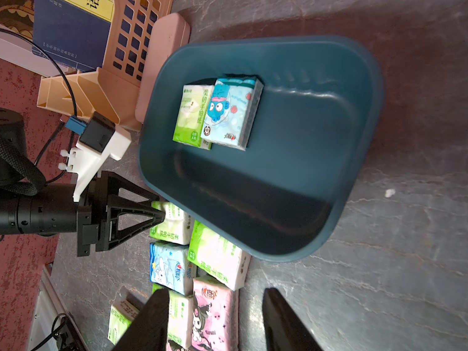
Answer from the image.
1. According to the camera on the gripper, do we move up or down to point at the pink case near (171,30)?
Up.
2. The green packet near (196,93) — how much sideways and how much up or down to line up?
Left by 0.023 metres, up by 0.063 metres.
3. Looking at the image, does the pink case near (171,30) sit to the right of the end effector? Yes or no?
No.
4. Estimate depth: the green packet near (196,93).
About 0.269 metres.
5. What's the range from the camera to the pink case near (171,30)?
About 0.322 metres.
